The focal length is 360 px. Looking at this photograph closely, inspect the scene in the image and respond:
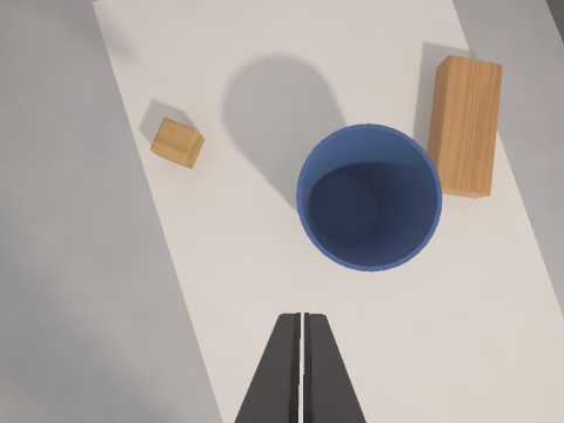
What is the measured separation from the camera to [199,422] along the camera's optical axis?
28.7 cm

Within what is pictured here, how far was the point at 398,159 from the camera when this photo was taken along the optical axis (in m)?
0.233

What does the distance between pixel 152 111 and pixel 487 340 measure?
13.41 inches

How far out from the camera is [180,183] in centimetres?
29.8

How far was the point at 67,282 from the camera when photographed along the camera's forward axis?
0.962 feet

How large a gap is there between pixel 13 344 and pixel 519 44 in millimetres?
494

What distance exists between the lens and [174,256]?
0.295m

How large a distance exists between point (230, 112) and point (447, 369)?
0.282 meters

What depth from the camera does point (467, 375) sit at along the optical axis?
0.953ft

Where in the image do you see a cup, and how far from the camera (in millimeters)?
(369, 197), 296 millimeters

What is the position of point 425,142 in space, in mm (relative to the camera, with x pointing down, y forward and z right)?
(-60, 303, 126)

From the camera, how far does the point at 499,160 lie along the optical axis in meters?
0.303

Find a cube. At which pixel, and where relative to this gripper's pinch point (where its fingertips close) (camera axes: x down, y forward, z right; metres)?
(178,142), offset (-0.086, 0.157, -0.084)

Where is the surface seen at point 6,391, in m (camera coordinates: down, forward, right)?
(0.136, 0.287, -0.208)

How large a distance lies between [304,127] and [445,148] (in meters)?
0.116

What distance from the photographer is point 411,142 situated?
0.694 ft

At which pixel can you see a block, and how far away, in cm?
[464, 125], 27.9 cm
